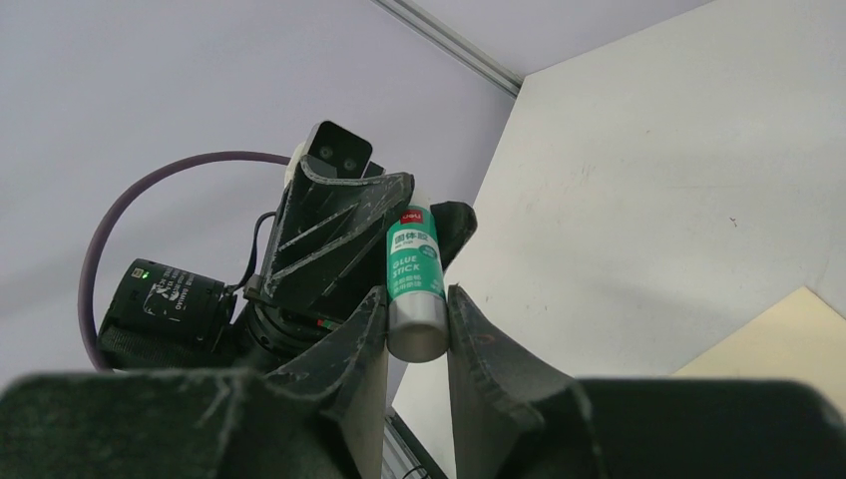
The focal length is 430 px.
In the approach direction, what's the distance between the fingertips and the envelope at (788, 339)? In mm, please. Around 73 mm to go.
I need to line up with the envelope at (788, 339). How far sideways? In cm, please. Best guess: 28.7 cm right.
